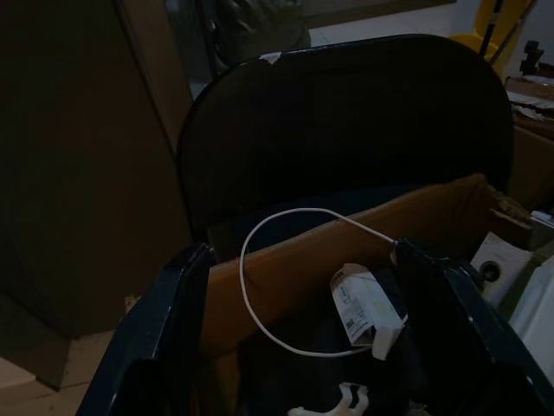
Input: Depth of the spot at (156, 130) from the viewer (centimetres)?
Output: The spot at (156, 130) sits about 58.3 cm away.
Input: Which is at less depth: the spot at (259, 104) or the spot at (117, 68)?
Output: The spot at (259, 104) sits closer.
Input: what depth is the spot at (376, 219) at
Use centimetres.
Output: About 41.5 cm from the camera.
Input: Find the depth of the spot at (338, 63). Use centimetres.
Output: 39.2 cm, roughly.
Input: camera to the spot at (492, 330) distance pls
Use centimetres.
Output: Depth: 6.9 cm.
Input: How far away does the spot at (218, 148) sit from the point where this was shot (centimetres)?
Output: 41.7 cm, roughly.
